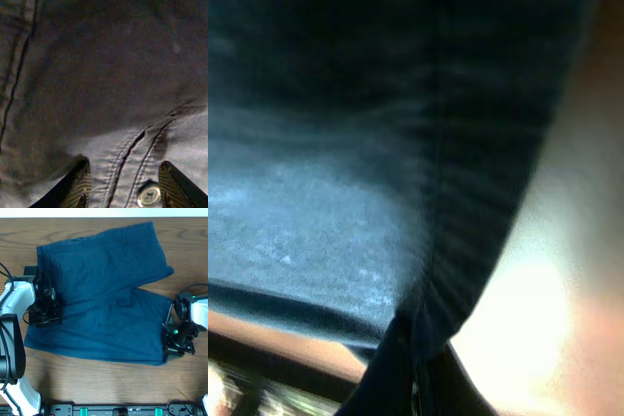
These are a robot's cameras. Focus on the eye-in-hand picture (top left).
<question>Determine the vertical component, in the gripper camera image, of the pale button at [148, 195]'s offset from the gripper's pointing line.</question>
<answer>Down by 0.030 m</answer>
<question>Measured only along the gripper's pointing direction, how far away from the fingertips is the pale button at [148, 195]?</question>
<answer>Approximately 0.009 m</answer>
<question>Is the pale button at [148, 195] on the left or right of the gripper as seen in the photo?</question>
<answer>Right</answer>
